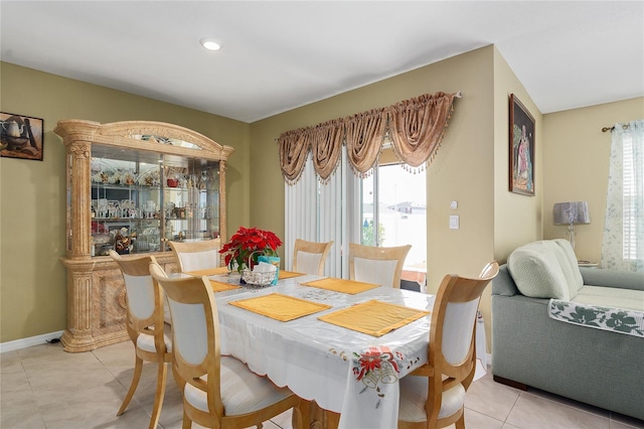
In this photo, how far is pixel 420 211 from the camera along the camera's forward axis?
3463 mm

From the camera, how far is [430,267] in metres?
3.13

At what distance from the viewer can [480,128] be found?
2.81 meters

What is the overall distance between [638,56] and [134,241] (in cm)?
512

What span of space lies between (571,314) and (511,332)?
1.35 feet

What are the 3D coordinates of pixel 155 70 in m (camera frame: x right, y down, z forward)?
(-1.63, -1.40, 3.33)

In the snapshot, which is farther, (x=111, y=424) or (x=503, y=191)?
(x=503, y=191)

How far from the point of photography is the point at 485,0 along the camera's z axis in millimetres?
2215

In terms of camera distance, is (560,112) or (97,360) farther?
(560,112)

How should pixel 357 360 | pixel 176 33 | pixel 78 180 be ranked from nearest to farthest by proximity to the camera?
pixel 357 360 → pixel 176 33 → pixel 78 180

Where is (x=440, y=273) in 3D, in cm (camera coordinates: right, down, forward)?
(106, 53, 306)

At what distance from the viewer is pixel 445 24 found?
2.50 metres

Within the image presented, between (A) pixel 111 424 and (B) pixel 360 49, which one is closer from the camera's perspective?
(A) pixel 111 424

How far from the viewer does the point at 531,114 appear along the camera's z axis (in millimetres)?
3852

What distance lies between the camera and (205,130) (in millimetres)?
4617

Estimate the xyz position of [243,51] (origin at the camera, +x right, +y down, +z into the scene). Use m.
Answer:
(-0.68, -1.40, 2.94)

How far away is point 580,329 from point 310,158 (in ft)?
9.94

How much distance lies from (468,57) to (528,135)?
4.19 feet

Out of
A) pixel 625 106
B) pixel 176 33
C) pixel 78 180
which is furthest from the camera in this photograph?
pixel 625 106

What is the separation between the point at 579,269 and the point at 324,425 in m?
3.34

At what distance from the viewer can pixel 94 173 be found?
3.37m

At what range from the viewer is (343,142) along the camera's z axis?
12.4 ft

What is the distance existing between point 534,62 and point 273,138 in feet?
10.1
